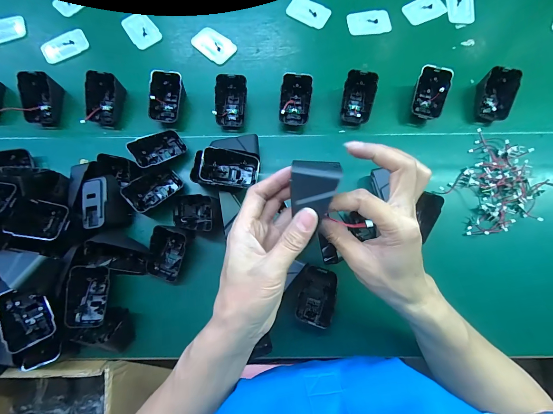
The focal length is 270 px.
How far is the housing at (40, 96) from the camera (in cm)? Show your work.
Endpoints: (41, 71), (41, 126)
Real span ≈ 8.0 cm
Span in the image = 126 - 71 = 55 px
Depth = focal length × real span / span in the image = 270 × 8.0 / 55 = 39.3 cm
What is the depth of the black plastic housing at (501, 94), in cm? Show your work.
Endpoints: (498, 65), (498, 120)
Real span ≈ 7.9 cm
Span in the image = 120 - 65 = 55 px
Depth = focal length × real span / span in the image = 270 × 7.9 / 55 = 38.8 cm
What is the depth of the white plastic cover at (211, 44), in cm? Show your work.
Endpoints: (198, 32), (229, 58)
Real span ≈ 6.7 cm
Span in the image = √((229 - 198)² + (58 - 32)²) = 40 px
Depth = focal length × real span / span in the image = 270 × 6.7 / 40 = 45.2 cm
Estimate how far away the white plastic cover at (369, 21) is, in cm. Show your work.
Endpoints: (347, 26), (390, 20)
Real span ≈ 7.1 cm
Span in the image = √((390 - 347)² + (26 - 20)²) = 43 px
Depth = focal length × real span / span in the image = 270 × 7.1 / 43 = 44.6 cm
